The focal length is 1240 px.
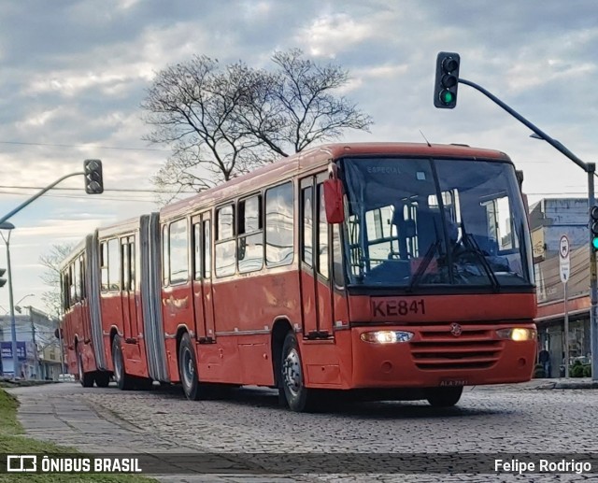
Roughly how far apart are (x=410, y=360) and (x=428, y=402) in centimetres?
357

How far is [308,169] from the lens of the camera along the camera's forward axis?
48.0 ft

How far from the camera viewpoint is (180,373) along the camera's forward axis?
20047 mm

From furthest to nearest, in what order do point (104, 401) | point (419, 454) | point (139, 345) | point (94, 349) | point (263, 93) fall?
point (263, 93), point (94, 349), point (139, 345), point (104, 401), point (419, 454)

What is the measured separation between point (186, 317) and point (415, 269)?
702 cm

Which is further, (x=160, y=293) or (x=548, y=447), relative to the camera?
(x=160, y=293)

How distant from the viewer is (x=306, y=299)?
14.4m

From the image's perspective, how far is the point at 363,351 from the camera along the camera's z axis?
1316 cm

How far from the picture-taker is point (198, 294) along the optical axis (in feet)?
61.9

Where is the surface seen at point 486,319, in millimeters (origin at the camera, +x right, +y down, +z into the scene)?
(2042, 856, 13547)

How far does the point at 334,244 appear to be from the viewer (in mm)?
13648

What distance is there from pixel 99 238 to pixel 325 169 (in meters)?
13.1

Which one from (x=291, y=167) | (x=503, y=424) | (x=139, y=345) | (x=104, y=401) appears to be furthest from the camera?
(x=139, y=345)

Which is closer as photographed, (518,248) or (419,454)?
(419,454)

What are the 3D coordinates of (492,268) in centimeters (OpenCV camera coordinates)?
(214, 30, 1373)

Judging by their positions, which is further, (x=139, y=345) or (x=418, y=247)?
(x=139, y=345)

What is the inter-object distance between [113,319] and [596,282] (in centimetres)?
1002

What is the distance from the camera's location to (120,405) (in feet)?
58.9

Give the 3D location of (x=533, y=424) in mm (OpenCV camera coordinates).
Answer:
(2310, 1808, 12266)

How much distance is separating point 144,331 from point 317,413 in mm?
8403

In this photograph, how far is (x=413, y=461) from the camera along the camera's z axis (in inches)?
364

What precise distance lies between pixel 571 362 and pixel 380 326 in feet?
108

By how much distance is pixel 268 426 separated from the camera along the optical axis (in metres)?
13.3
